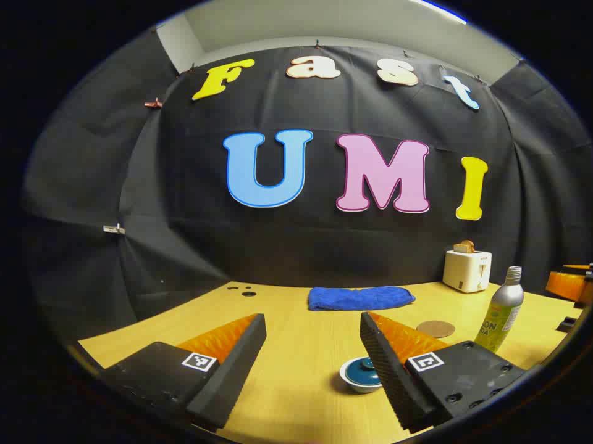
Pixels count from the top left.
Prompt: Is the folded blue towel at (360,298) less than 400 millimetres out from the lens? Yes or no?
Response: no

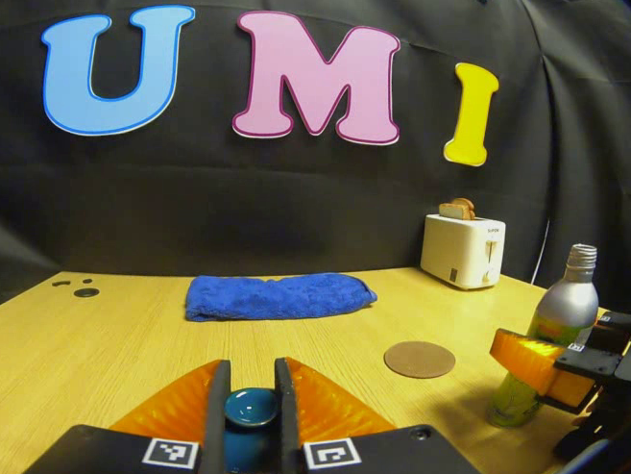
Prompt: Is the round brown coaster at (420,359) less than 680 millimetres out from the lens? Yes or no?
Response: yes

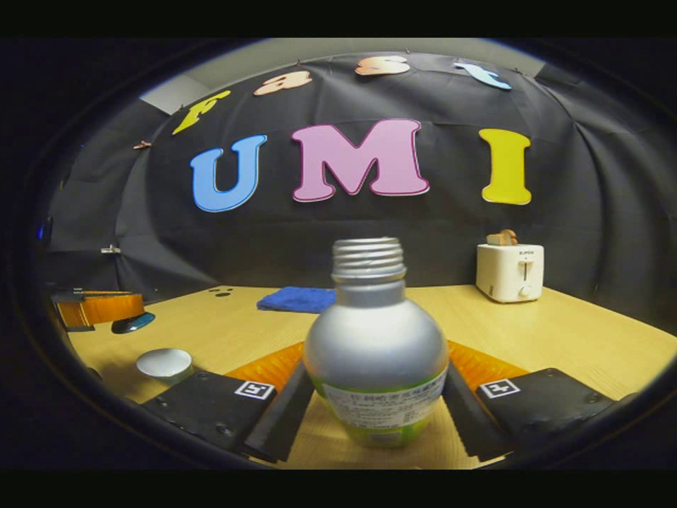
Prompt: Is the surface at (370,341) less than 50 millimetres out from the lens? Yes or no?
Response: no

